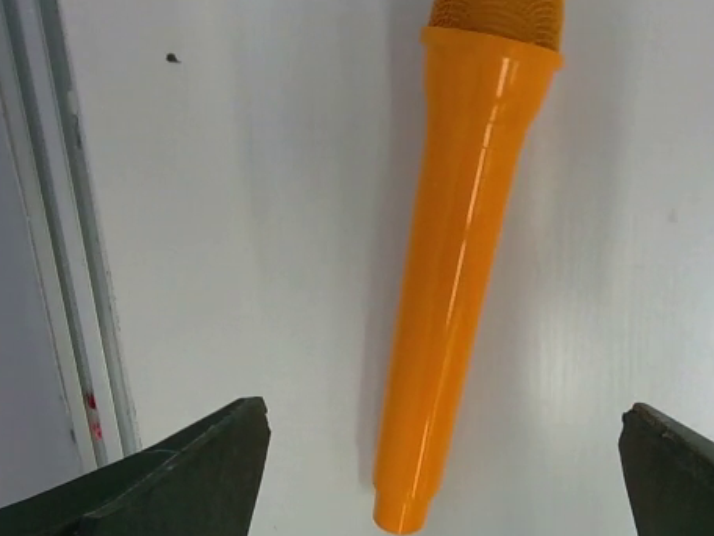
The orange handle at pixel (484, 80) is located 11.7 cm from the end effector's fingertips.
